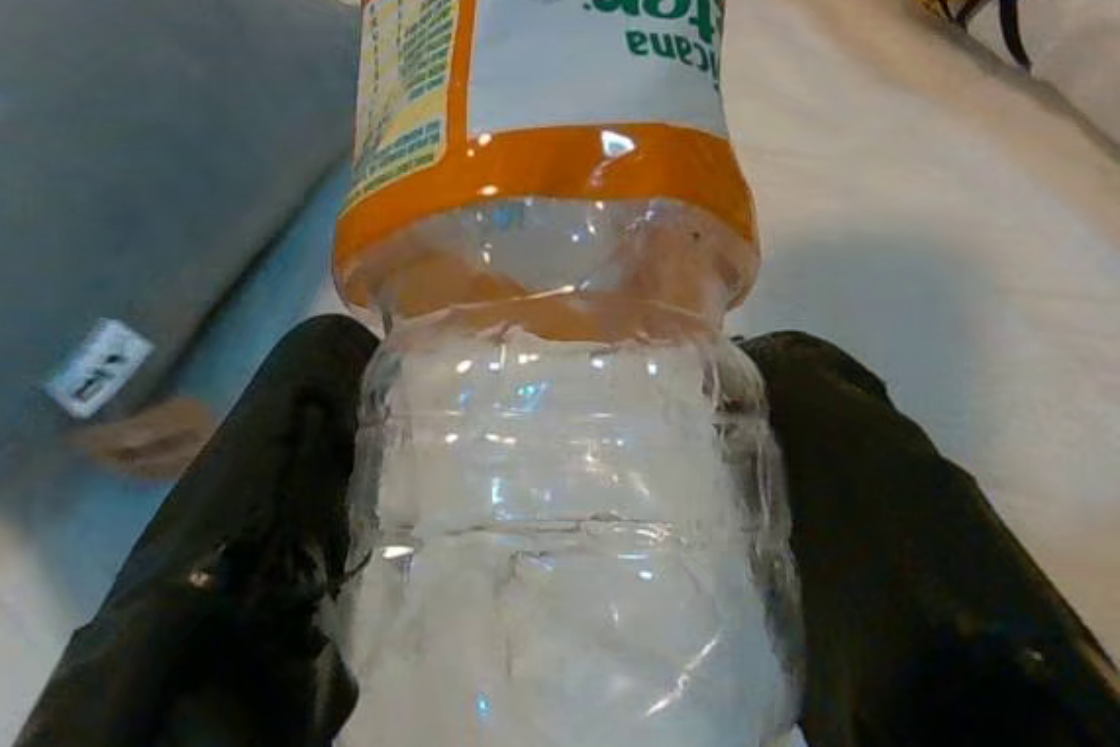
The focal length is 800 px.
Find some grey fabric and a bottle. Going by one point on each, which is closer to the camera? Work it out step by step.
Grey fabric: pixel (106, 112), depth ≈ 24.9 cm
Bottle: pixel (516, 589), depth ≈ 6.6 cm
Compare the depths: 6.6 < 24.9
Closer: bottle
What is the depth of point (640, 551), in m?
0.07
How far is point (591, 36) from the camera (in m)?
0.08
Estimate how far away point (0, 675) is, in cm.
26.5
